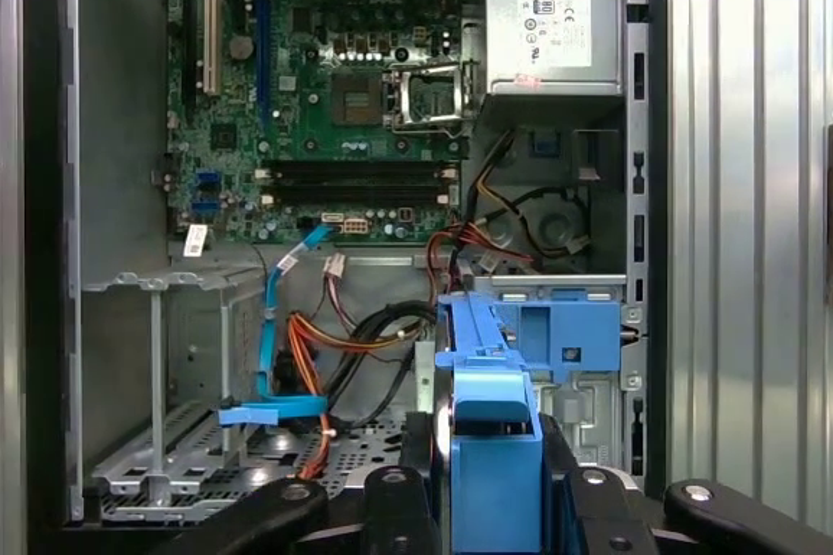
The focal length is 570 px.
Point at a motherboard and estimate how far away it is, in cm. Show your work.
Location: (317, 97)
Edge pixels: (168, 93), (465, 101)
Size in pixels = sqrt((465 - 168)^2 + (101 - 93)^2) = 297 px
Actual size ≈ 24.6 cm
Depth = focal length * actual size / size in pixels = 570 * 24.6 / 297 = 47.2 cm
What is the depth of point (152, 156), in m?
0.45
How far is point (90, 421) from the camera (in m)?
0.35
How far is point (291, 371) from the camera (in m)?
0.44
